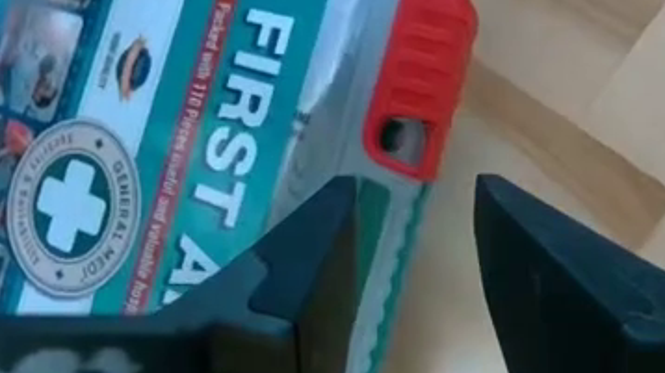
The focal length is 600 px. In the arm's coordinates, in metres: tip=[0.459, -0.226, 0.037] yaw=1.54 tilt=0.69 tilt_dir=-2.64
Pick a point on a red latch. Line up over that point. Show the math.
Red latch: pixel (420, 64)
Going straight down, the gripper lands at: (467, 211)
Gap right in the picture: about 0.001 m
Gap up in the picture: about 0.025 m
Picture right, in the arm's axes = (cos(yaw), sin(yaw)) = (cos(1.54), sin(1.54)) = (0.031, 1.000)
Picture up, in the arm's axes = (-sin(yaw), cos(yaw)) = (-1.000, 0.031)
Move = gap right * picture right + gap up * picture up = 0.001 * (0.031, 1.000) + 0.025 * (-1.000, 0.031) = (-0.025, 0.002) m
Target = tip + move = (0.459, -0.226) + (-0.025, 0.002) = (0.434, -0.224) m
Length of the move = sqrt((-0.025)^2 + 0.002^2) = 0.025 m
Lined up before the move (within 0.02 m)? 0.025 >= 0.02, so no
